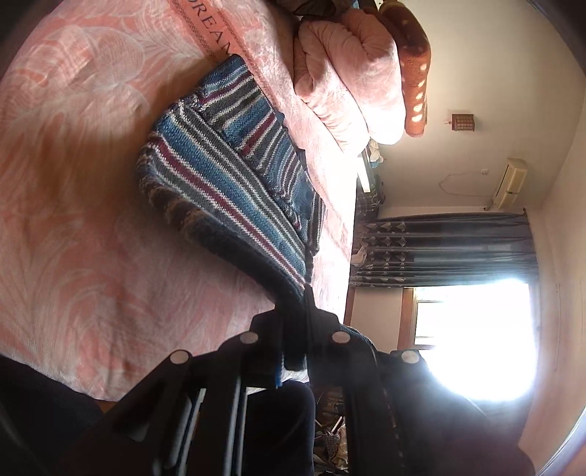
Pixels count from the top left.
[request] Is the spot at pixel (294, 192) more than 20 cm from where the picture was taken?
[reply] Yes.
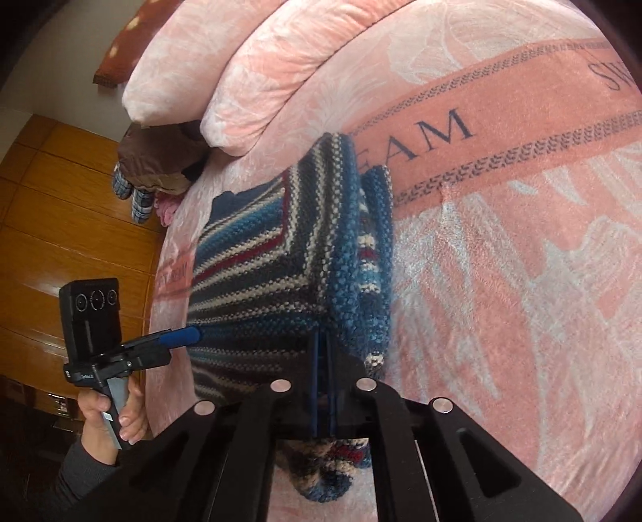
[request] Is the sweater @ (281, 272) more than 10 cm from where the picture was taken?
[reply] Yes.
